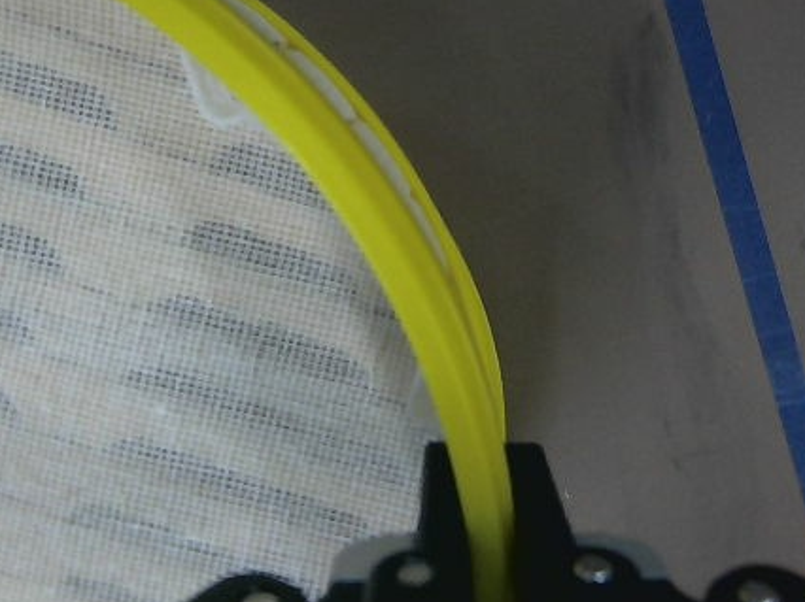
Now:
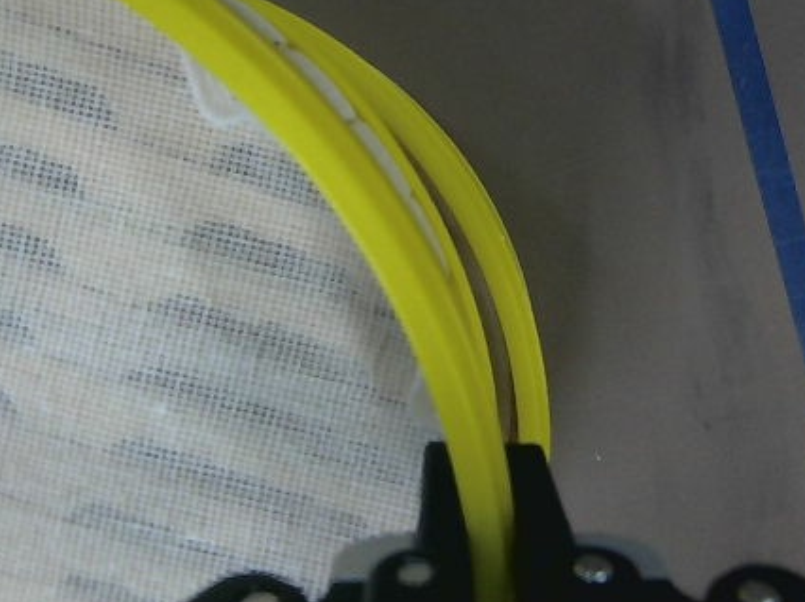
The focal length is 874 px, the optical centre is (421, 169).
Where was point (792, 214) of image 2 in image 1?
[759, 249]
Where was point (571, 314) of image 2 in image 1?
[538, 351]
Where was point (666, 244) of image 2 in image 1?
[632, 280]
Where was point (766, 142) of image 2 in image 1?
[732, 177]
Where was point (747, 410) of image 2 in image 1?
[717, 447]
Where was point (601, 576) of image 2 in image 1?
on the gripper
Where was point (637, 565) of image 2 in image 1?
on the gripper
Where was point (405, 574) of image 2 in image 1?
on the gripper
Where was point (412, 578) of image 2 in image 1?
on the gripper
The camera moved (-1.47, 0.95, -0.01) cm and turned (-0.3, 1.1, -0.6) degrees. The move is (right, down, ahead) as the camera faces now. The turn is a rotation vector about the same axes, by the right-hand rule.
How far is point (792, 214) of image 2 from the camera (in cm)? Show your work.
Match in image 1: (759, 249)
Lens distortion: small
With the camera's turn undone = (759, 249) rotated by (0.3, -1.1, 0.6) degrees = (739, 247)
Parallax in x = 739 − 792 = -53 px
Pixels from centre = 739 − 421 = 318 px
Depth = (focal length × move right − pixels from centre × move ahead) ÷ parallax = (874 × (-1.47) − 318 × (-0.01)) ÷ (-53) = (-1284.78 − (-3.18)) ÷ (-53) = -1281.6 ÷ (-53) = 24.2 cm
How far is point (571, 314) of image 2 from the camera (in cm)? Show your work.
Match in image 1: (538, 351)
Lens distortion: small
With the camera's turn undone = (538, 351) rotated by (0.3, -1.1, 0.6) degrees = (519, 347)
Parallax in x = 519 − 571 = -52 px
Pixels from centre = 519 − 421 = 98 px
Depth = (focal length × move right − pixels from centre × move ahead) ÷ parallax = (874 × (-1.47) − 98 × (-0.01)) ÷ (-52) = (-1284.78 − (-0.98)) ÷ (-52) = -1283.8 ÷ (-52) = 24.7 cm
